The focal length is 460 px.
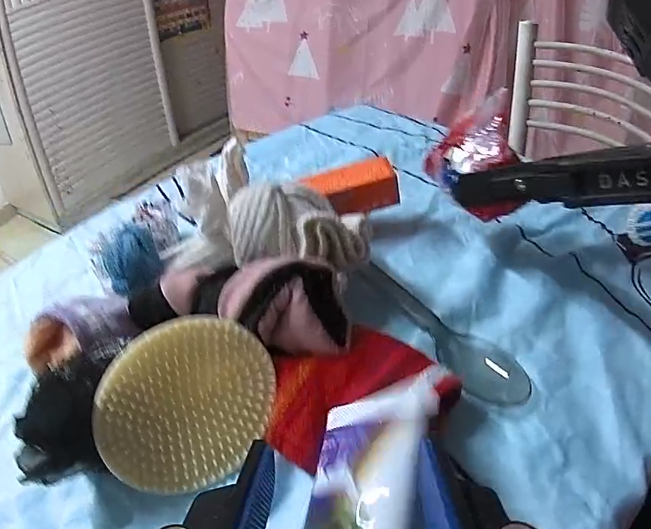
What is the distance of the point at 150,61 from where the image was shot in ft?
6.398

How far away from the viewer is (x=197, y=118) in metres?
2.384

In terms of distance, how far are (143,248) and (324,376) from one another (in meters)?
0.120

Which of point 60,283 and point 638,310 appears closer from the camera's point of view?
point 638,310

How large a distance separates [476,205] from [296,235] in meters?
0.092

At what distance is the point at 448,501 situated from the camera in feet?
0.272

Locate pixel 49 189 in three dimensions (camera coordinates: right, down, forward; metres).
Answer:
(-1.189, -0.367, 1.722)

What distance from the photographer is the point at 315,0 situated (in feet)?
4.707

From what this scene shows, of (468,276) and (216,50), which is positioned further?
(216,50)

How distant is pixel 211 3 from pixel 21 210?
145.9 centimetres

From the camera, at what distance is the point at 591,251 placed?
27.5 centimetres

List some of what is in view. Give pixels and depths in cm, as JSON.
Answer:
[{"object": "large spoon", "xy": [484, 367], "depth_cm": 20.2}, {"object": "round bristle brush", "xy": [185, 405], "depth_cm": 16.2}]

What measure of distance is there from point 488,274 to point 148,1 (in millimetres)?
2187

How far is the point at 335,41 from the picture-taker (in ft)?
4.827

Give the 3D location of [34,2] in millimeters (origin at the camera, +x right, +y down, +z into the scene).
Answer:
(-1140, -1095, 1339)

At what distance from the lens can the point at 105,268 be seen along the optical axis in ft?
0.762

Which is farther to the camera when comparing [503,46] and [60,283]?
[503,46]

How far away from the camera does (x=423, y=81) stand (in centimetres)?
138.5
